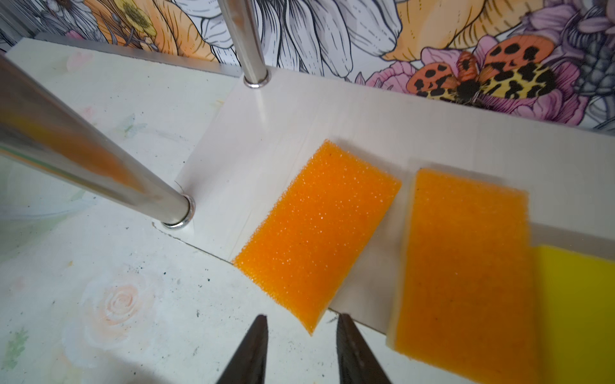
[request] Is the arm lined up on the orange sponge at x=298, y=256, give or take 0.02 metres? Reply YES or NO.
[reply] YES
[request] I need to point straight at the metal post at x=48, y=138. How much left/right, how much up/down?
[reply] 0.112 metres left, then 0.069 metres up
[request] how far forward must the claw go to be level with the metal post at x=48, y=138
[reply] 0.032 metres
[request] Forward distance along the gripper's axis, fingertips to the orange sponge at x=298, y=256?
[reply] 0.051 metres
